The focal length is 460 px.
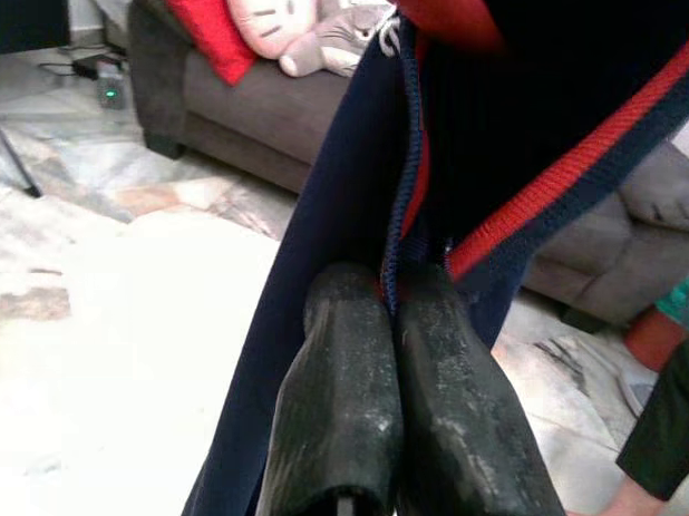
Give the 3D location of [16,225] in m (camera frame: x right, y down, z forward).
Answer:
(-0.760, -0.075, 1.043)

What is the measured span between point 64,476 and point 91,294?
38.0cm

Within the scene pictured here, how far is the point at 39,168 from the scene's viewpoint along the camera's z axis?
1.218m

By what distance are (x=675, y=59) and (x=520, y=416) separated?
6.0 centimetres

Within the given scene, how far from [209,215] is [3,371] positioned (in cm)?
62.8

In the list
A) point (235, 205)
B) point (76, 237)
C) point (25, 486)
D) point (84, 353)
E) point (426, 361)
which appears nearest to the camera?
point (426, 361)

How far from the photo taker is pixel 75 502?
68.8 cm

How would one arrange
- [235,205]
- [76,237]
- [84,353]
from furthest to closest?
[235,205] > [76,237] > [84,353]

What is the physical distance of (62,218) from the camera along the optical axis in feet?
3.622

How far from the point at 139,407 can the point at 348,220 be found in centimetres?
85.7

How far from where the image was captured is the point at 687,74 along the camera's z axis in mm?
68

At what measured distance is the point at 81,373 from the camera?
83.2cm

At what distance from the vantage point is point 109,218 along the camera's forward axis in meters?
1.156

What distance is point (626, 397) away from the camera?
1.278 m

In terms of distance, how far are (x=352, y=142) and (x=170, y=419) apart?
33.58 inches

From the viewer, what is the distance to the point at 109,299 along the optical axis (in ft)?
3.179

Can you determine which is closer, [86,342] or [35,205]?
[86,342]

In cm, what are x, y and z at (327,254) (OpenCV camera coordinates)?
(-0.4, -0.1, 10.4)

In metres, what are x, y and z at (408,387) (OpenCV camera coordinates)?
(0.009, 0.017, 0.060)

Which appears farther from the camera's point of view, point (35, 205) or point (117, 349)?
point (35, 205)

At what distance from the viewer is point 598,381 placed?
1298mm

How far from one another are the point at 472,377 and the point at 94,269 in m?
1.121

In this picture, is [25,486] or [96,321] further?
[96,321]
